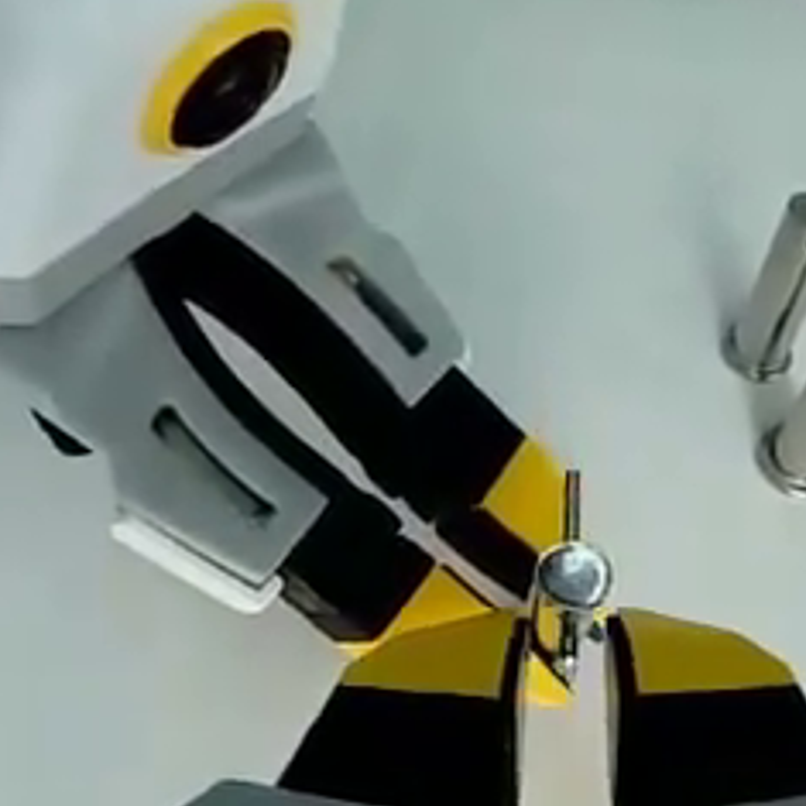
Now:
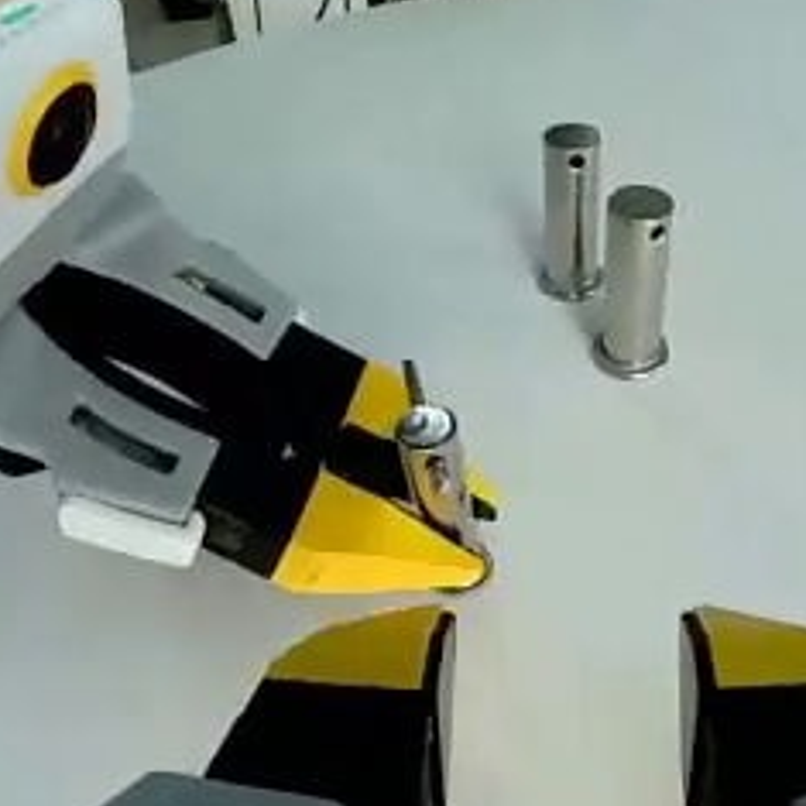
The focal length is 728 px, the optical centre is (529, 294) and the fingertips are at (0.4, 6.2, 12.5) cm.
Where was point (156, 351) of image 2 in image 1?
[282, 356]
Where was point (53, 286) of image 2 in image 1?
[177, 242]
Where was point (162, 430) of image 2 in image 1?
[262, 468]
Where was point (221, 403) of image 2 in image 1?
[343, 444]
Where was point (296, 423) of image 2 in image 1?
[422, 489]
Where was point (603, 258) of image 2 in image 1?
out of view
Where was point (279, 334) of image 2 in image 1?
[434, 378]
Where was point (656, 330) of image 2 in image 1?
out of view
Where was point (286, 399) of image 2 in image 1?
[419, 457]
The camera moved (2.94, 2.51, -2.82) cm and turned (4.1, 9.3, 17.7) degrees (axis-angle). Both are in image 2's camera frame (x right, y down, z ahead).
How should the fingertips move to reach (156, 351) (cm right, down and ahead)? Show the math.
In image 1: (282, 356)
Lens distortion: significant, but it mostly cancels in the depth
Without the rotation = (282, 356) rotated by (-4.1, -9.3, -17.7) degrees = (181, 512)
Shift in y = 512 - 351 = 161 px
Pixels from centre = 512 - 294 = 218 px
Depth = (focal length × move down - pixels from centre × move ahead) / shift = (728 × 2.51 - 218 × (-2.82)) / 161 = (1827.28 - (-614.76)) / 161 = 2442.04 / 161 = 15.2 cm
Right of the camera ≈ -8.6 cm
Down from the camera ≈ 1.3 cm
From the fingertips = (right, down, depth) - fingertips = (-8.6, 1.3, 15.2) - (0.4, 6.2, 12.5) = (-9.0, -4.9, 2.7) cm
Between the fingers? no
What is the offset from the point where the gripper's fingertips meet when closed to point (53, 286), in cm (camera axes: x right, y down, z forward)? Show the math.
In image 1: (177, 242)
Lens distortion: significant, but it mostly cancels in the depth
Without the rotation = (177, 242) rotated by (-4.1, -9.3, -17.7) degrees = (27, 431)
Shift in y = 431 - 286 = 145 px
Pixels from centre = 431 - 294 = 137 px
Depth = (focal length × move down - pixels from centre × move ahead) / shift = (728 × 2.51 - 137 × (-2.82)) / 145 = (1827.28 - (-386.34)) / 145 = 2213.62 / 145 = 15.3 cm
Right of the camera ≈ -11.9 cm
Down from the camera ≈ -0.2 cm
From the fingertips = (right, down, depth) - fingertips = (-11.9, -0.2, 15.3) - (0.4, 6.2, 12.5) = (-12.3, -6.4, 2.8) cm
Between the fingers? no
